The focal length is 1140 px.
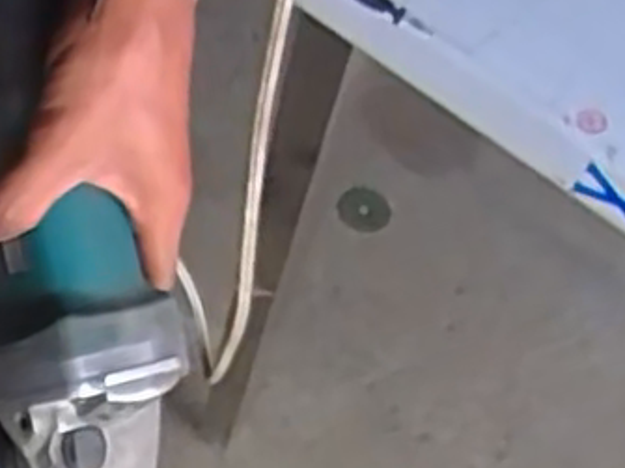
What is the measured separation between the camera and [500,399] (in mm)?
1420

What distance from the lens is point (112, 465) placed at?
17.66 inches

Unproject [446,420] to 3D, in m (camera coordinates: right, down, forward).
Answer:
(0.142, 0.206, 1.365)

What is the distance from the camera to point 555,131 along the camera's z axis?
55.8 cm

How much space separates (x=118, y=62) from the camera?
419 mm

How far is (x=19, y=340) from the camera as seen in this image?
428 millimetres

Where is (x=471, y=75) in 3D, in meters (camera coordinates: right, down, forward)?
(0.073, -0.076, 0.565)

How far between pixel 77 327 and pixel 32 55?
0.356ft

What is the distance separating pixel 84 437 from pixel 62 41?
0.153 meters

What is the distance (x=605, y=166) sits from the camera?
1.797 feet

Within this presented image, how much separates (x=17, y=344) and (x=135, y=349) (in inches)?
1.76

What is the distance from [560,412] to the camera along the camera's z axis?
1406mm

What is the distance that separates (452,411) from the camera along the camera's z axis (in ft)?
4.489

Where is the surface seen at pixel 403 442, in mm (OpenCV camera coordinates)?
(94, 230, 1349)

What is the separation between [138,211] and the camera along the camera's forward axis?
1.489 feet
